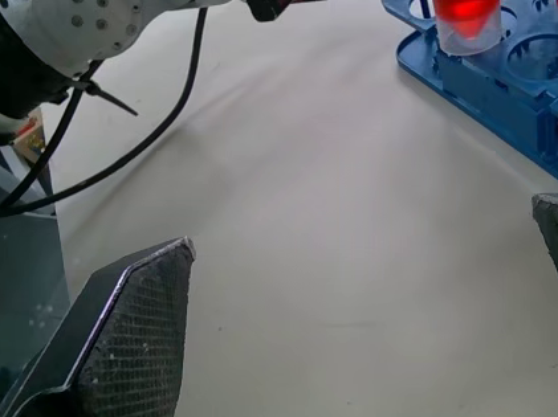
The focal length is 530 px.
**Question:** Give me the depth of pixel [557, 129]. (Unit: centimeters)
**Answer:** Depth: 21.1 centimeters.

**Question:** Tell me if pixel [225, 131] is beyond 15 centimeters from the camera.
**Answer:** yes

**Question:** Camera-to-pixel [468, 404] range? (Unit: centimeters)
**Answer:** Somewhere near 19.3 centimeters.

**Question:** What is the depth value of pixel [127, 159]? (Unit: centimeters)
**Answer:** Estimated at 34.2 centimeters.

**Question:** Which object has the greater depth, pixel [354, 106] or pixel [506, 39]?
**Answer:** Pixel [354, 106].

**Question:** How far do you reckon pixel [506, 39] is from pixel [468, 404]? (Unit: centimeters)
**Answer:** Straight line: 15.5 centimeters.

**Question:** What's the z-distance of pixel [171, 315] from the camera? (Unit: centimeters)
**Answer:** Around 9.1 centimeters.

